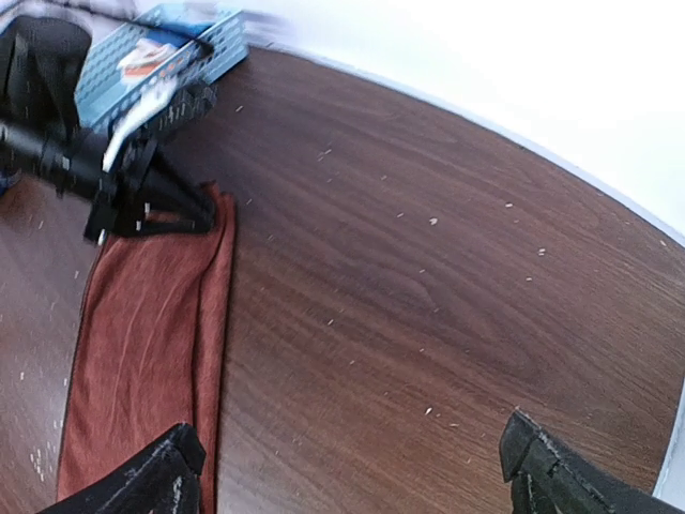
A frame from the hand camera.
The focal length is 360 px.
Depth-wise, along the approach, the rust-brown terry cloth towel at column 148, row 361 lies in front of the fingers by 15.0 cm.
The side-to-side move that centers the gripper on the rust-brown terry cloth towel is 17.5 cm left.
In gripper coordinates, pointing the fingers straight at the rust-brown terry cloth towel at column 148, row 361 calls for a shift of 17.5 cm left and 10.7 cm down.
